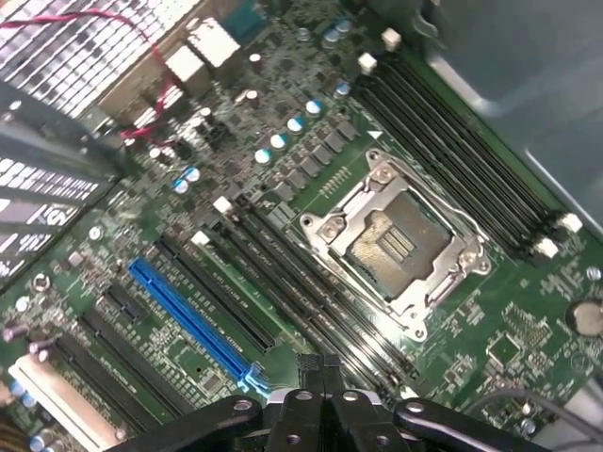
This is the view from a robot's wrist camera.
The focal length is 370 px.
> Depth to the point at x=467, y=175, please.
Options: 11.8 centimetres | 22.1 centimetres
22.1 centimetres
> Depth to the point at x=15, y=57, please.
Options: 25.8 centimetres | 13.2 centimetres
13.2 centimetres
> Depth to the point at x=267, y=131, please.
Options: 38.6 centimetres | 22.2 centimetres
22.2 centimetres
